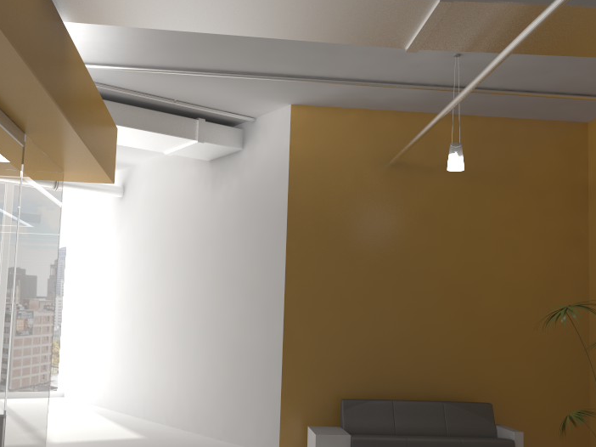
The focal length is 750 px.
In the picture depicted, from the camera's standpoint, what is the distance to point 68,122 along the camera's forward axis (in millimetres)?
6513

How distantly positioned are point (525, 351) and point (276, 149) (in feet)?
13.7

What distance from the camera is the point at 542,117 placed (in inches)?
399

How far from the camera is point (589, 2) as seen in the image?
5709mm

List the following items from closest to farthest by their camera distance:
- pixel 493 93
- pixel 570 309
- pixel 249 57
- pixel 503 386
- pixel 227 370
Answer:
pixel 570 309 → pixel 249 57 → pixel 493 93 → pixel 503 386 → pixel 227 370

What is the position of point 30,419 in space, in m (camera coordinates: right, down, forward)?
(-2.70, 1.98, 7.50)

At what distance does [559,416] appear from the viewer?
31.8ft

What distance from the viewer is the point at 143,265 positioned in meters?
13.1

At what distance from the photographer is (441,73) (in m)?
8.58

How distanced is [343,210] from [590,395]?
13.2 feet

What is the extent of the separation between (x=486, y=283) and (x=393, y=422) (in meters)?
2.24

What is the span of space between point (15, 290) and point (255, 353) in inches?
154

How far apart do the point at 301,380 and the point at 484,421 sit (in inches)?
90.2

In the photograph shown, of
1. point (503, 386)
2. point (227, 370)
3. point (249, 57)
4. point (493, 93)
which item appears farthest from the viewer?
point (227, 370)

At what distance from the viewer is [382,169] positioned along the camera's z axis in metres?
9.91

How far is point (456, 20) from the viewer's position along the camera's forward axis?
5.97m

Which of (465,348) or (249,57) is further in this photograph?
(465,348)

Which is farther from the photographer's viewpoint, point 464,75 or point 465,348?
point 465,348

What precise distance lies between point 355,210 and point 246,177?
175cm

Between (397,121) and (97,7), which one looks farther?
(397,121)

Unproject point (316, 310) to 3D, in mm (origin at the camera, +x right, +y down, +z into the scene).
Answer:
(232, 1110, 9566)

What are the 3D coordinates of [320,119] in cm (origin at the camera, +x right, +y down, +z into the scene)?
(29, -136, 992)

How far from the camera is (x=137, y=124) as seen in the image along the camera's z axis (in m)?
9.85
